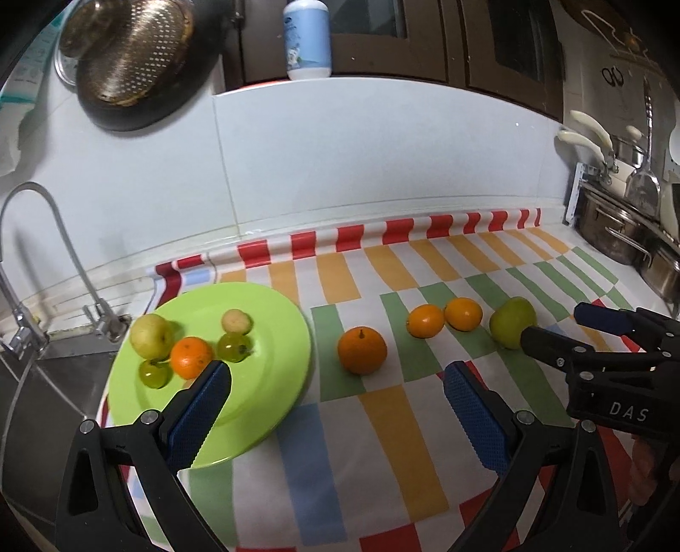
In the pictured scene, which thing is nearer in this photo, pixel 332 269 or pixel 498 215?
pixel 332 269

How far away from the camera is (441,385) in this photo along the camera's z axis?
0.193 m

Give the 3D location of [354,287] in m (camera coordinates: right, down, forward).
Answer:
(0.021, -0.001, 0.307)

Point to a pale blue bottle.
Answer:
(306, 38)

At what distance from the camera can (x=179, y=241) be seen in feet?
1.090

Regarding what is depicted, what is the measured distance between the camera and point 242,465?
147 mm

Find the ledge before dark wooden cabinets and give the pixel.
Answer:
(425, 38)

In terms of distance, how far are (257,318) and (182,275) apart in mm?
176

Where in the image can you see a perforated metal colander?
[127,55]

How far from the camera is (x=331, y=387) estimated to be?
0.202m

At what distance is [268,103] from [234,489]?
388 millimetres

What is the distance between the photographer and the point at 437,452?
14.8 centimetres

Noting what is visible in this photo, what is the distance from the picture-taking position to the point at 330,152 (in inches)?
12.26

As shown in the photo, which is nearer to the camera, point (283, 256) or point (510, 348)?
point (510, 348)

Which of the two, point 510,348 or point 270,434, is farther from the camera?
point 510,348

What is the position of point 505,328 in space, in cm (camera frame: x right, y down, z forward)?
(15.1, 3.6, 19.7)

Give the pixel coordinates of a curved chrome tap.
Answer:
(69, 236)

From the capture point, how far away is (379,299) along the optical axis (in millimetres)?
288

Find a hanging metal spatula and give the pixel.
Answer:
(643, 187)

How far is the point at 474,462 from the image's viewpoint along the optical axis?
0.135 metres

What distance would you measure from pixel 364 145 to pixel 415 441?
1.120 ft

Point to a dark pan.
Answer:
[169,101]

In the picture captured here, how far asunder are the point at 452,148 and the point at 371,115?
5.60 inches
